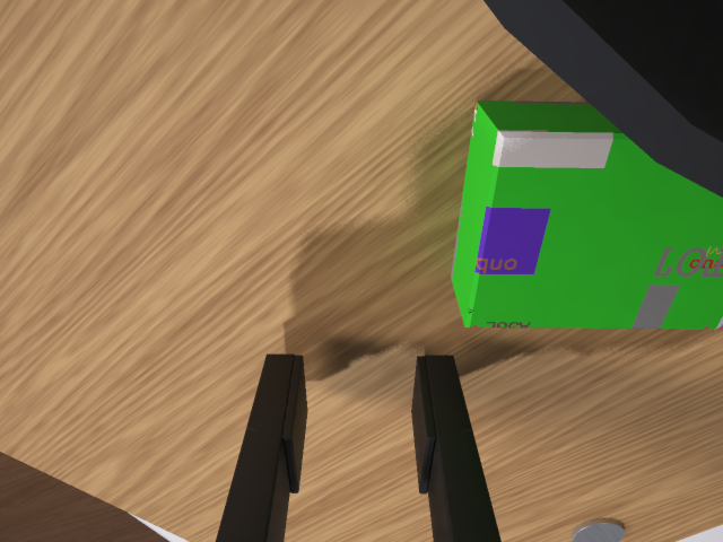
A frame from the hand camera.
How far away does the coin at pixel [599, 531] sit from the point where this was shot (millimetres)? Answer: 186 mm
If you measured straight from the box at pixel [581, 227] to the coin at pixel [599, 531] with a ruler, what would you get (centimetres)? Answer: 14.9 cm
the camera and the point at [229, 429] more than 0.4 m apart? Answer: no
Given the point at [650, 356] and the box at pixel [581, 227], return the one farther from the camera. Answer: the point at [650, 356]
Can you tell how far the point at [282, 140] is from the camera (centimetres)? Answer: 10.3 cm
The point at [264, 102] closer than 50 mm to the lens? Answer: no
